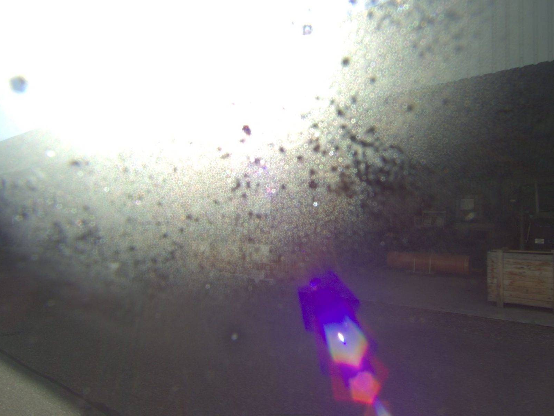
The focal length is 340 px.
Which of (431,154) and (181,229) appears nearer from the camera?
(181,229)

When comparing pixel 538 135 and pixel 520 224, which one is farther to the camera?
pixel 538 135

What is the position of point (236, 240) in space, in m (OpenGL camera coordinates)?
(-1.19, -0.93, -9.98)

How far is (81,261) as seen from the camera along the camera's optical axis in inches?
498

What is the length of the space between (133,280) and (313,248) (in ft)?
16.4

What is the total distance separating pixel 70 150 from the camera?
47.1 ft

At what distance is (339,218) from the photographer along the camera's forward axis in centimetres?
2266

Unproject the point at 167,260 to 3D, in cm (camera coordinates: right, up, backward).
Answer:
(-295, -135, -923)

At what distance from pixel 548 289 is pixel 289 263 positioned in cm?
525

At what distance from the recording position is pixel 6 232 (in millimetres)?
21564

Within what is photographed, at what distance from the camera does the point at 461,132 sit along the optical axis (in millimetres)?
12479

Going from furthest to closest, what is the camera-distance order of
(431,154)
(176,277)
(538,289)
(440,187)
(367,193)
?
(367,193)
(440,187)
(431,154)
(176,277)
(538,289)

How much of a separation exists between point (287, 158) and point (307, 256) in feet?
28.7

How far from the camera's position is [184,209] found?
10.3m

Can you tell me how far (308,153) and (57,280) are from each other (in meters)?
11.5

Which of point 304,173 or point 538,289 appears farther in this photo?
point 304,173

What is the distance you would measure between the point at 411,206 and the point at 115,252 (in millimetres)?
15835

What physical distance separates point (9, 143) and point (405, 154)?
20.5m

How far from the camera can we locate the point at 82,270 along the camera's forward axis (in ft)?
34.7

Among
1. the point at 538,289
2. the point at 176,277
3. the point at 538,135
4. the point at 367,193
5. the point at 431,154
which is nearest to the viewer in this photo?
the point at 538,289

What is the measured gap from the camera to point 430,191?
19408 millimetres

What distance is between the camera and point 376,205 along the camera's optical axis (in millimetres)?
21211

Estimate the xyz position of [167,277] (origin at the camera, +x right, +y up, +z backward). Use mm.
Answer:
(-2892, -1778, -9025)
